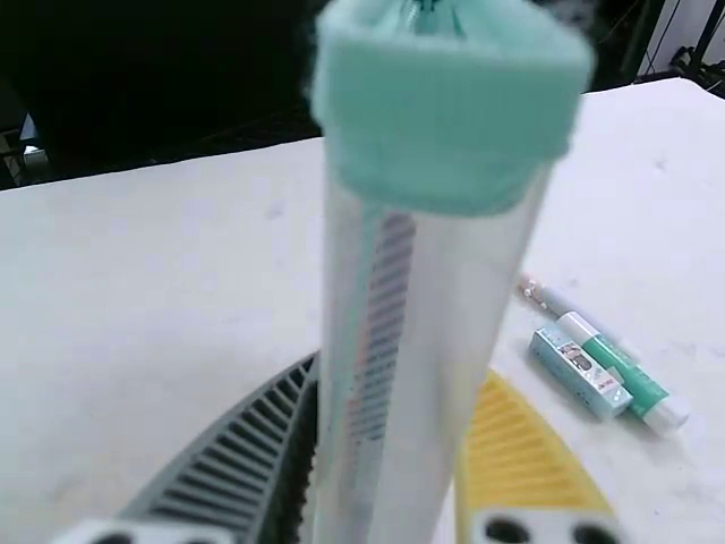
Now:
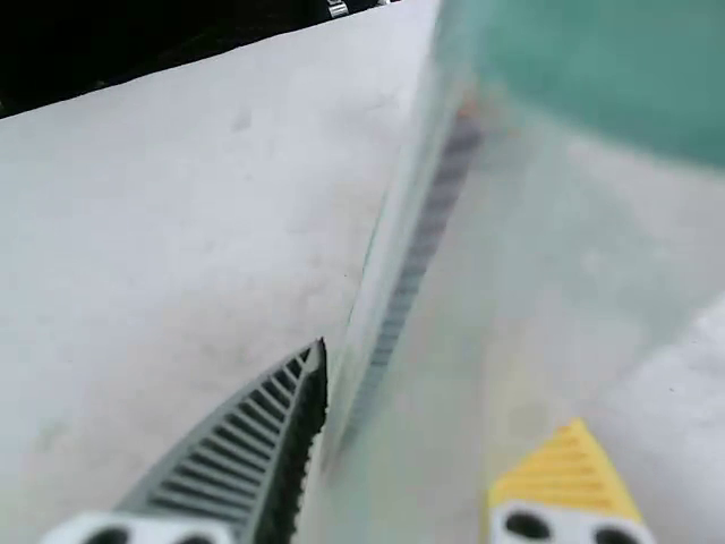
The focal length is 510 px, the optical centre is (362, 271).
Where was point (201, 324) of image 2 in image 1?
[220, 385]
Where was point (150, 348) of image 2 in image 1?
[169, 402]
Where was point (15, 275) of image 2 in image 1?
[48, 315]
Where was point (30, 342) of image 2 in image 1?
[55, 382]
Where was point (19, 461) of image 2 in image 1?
[31, 497]
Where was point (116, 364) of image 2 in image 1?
[135, 413]
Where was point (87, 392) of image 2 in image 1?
[105, 438]
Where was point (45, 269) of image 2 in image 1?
[79, 312]
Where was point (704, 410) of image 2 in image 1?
[682, 527]
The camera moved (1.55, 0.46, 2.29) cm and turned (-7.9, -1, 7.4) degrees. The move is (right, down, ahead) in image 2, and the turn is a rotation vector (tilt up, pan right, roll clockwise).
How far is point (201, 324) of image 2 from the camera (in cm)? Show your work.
Same point in image 1: (220, 385)
Lens distortion: small
Without the rotation = (220, 385) rotated by (7.9, 1, -7.4) degrees = (244, 329)
Parallax in x = 244 - 201 = 43 px
Pixels from centre = 244 - 362 = -118 px
Depth = (focal length · move right - pixels from centre · move ahead) / parallax = (510 · 1.55 - (-118) · 2.29) / 43 = (790.5 - (-270.22)) / 43 = 1060.72 / 43 = 24.7 cm
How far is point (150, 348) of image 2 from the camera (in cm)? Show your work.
Same point in image 1: (169, 402)
Lens distortion: small
Without the rotation = (169, 402) rotated by (7.9, 1, -7.4) degrees = (198, 351)
Parallax in x = 198 - 150 = 48 px
Pixels from centre = 198 - 362 = -164 px
Depth = (focal length · move right - pixels from centre · move ahead) / parallax = (510 · 1.55 - (-164) · 2.29) / 48 = (790.5 - (-375.56)) / 48 = 1166.06 / 48 = 24.3 cm
